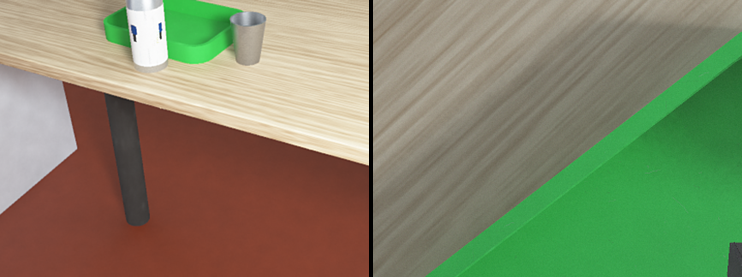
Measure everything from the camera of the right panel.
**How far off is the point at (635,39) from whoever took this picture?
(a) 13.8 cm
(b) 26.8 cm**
b

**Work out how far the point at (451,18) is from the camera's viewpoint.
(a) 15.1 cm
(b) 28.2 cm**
b

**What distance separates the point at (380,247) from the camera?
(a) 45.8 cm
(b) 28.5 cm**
b

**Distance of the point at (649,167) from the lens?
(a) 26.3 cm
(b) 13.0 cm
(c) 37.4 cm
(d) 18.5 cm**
a

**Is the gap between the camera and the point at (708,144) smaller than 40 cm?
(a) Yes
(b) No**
a

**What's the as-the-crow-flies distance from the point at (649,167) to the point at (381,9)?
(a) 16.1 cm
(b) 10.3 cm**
a

